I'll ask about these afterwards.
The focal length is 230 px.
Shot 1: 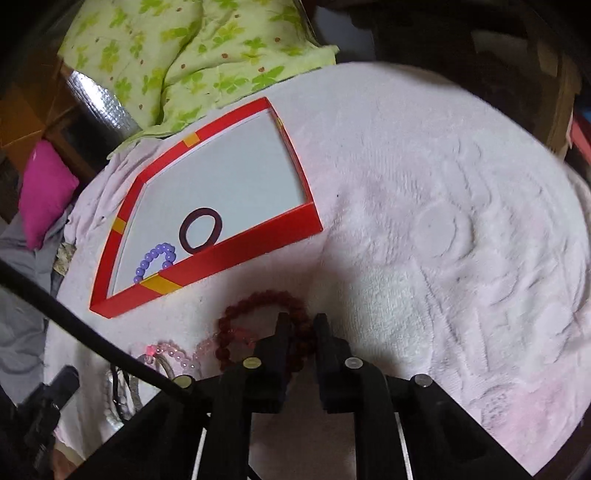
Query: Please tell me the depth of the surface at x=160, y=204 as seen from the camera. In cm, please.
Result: 25.8 centimetres
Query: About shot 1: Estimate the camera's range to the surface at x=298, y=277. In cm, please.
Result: 14.7 centimetres
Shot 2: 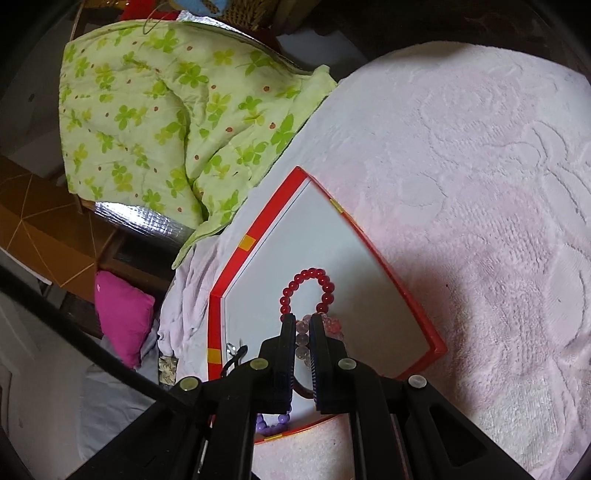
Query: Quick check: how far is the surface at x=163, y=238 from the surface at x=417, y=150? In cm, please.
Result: 111.5 centimetres
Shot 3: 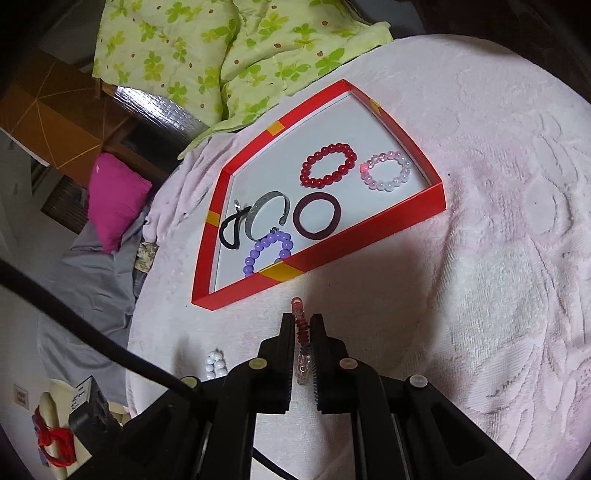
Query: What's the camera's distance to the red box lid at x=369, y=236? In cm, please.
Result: 15.4 centimetres
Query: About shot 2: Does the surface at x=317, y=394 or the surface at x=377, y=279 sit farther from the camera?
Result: the surface at x=377, y=279
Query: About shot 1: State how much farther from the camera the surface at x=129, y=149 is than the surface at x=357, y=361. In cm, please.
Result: 35.9 centimetres
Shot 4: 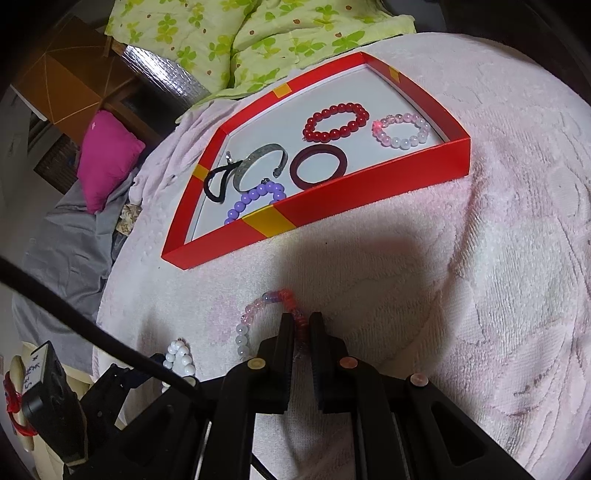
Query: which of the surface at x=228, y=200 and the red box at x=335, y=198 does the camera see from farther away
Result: the surface at x=228, y=200
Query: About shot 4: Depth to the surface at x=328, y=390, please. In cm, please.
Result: 7.0 centimetres
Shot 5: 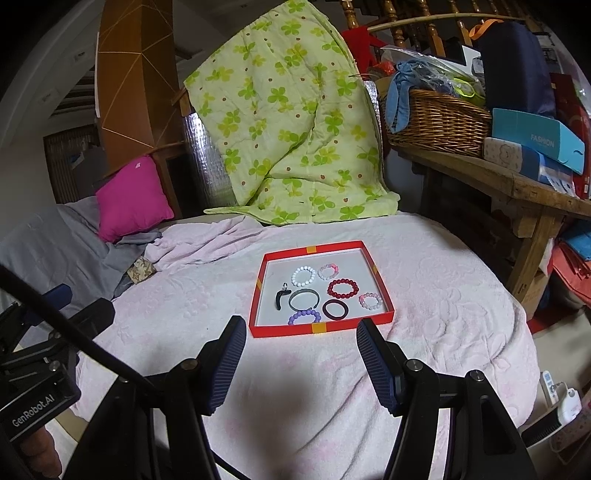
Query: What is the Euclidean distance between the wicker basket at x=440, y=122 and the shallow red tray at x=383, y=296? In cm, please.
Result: 60.1 centimetres
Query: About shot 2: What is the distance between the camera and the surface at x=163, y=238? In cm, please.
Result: 96.9 centimetres
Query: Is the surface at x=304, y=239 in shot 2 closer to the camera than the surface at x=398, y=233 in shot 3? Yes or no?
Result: no
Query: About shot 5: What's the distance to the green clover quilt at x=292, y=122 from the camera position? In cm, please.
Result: 87.8 centimetres
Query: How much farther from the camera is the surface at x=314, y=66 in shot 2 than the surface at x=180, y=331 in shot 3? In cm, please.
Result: 28.5 centimetres
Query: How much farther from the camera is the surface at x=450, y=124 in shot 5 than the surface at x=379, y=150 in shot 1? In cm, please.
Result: 33.0 centimetres
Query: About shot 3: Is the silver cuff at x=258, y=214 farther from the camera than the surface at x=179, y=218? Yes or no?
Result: no
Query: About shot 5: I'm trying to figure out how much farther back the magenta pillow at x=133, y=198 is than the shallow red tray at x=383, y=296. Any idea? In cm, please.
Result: 33.7 centimetres
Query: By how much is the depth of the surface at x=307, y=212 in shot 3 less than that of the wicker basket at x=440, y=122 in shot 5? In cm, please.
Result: 31.7 centimetres
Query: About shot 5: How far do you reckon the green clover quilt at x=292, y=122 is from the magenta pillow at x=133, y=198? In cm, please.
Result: 78.3 centimetres
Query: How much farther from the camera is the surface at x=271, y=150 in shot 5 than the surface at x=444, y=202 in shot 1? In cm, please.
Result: 79.2 centimetres
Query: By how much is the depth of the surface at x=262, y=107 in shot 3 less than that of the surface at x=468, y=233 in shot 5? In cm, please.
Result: 25.3 centimetres
